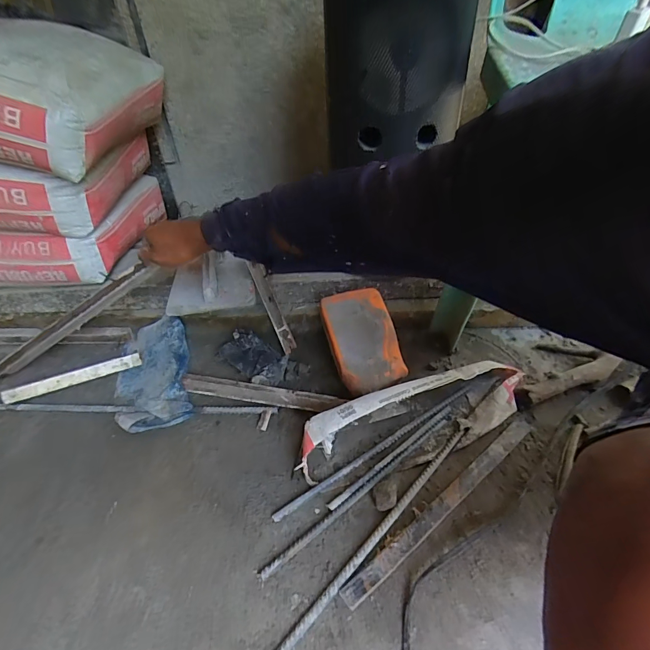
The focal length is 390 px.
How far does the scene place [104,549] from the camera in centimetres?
49.8

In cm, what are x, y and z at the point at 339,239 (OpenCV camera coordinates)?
(1.5, -9.3, 42.0)

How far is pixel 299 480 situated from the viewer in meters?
0.557

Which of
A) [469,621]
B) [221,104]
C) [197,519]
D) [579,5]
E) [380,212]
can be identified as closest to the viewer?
[380,212]

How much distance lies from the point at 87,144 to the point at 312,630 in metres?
0.674

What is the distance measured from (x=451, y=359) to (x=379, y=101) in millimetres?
446

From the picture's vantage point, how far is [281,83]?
0.701m

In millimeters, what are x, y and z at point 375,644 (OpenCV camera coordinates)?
(56, 354, 431)

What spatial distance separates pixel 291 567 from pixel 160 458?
0.253 meters

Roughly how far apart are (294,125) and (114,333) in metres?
0.559

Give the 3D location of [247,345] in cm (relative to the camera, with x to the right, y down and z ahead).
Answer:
(-13.7, 3.7, 68.8)

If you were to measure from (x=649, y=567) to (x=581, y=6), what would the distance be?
82.1 centimetres

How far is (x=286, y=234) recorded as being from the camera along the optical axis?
0.443 metres

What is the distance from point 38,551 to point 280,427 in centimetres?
34.4

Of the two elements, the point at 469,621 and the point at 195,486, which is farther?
the point at 195,486

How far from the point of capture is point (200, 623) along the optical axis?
444 mm

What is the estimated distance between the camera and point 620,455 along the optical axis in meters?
0.274

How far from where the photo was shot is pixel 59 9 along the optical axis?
2.071 feet

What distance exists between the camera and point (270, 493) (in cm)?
54.8

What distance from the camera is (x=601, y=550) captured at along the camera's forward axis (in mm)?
218

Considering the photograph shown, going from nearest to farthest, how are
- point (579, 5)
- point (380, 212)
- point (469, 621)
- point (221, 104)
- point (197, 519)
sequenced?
point (380, 212) < point (469, 621) < point (197, 519) < point (579, 5) < point (221, 104)

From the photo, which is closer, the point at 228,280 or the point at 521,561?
the point at 521,561

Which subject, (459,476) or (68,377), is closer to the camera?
(459,476)
